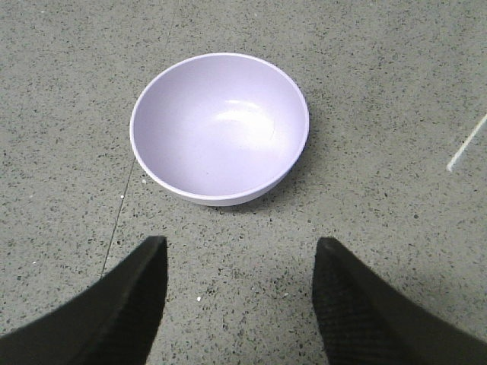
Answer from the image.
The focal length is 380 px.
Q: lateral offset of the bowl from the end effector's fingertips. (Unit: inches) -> 0.7 inches left
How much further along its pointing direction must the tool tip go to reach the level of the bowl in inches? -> 9.1 inches
